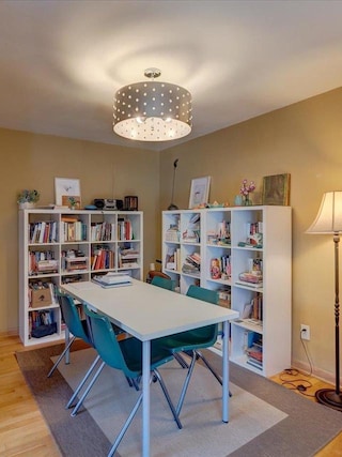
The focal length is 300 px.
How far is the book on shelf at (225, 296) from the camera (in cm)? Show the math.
Opposite edges: (224, 285), (225, 307)
Real size ≈ 22.9 cm
Size in the image = √((225 − 224)² + (307 − 285)²) = 22 px
Distance from the camera = focal length × real size ÷ size in the image = 300 × 22.9 ÷ 22 = 312.3 cm
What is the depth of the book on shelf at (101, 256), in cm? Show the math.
Opposite edges: (101, 245), (101, 269)
Real size ≈ 30.6 cm
Size in the image = 269 − 245 = 24 px
Distance from the camera = focal length × real size ÷ size in the image = 300 × 30.6 ÷ 24 = 382.5 cm
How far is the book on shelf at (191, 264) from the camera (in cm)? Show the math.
Opposite edges: (195, 251), (195, 275)
Real size ≈ 26.8 cm
Size in the image = 275 − 251 = 24 px
Distance from the camera = focal length × real size ÷ size in the image = 300 × 26.8 ÷ 24 = 335.0 cm
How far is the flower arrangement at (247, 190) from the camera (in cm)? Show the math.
Opposite edges: (250, 180), (244, 205)
Real size ≈ 26.2 cm
Size in the image = √((250 − 244)² + (205 − 180)²) = 26 px
Distance from the camera = focal length × real size ÷ size in the image = 300 × 26.2 ÷ 26 = 302.3 cm
